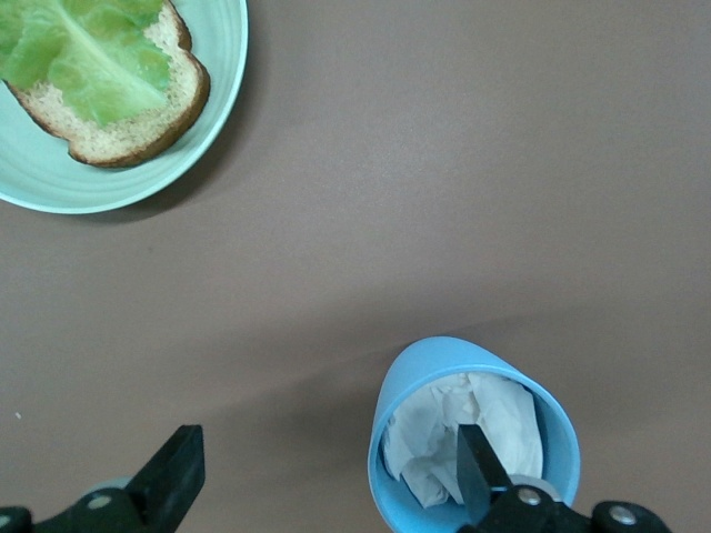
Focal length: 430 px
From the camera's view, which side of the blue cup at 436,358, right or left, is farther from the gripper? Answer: Right
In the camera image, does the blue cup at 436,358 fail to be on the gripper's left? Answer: Yes
